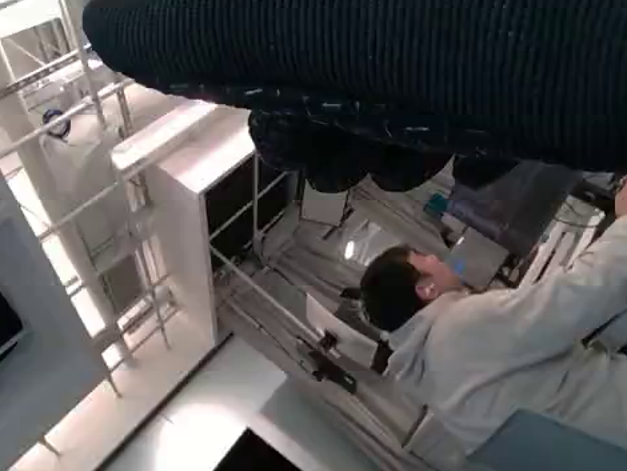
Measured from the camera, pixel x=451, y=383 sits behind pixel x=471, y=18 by 996 millimetres.
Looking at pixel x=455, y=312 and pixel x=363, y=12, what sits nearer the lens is pixel x=363, y=12.
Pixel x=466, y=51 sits 66 millimetres from the camera.
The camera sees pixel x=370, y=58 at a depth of 71 millimetres.
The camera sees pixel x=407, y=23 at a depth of 68 millimetres.
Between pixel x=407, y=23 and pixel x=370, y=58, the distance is 7 millimetres.
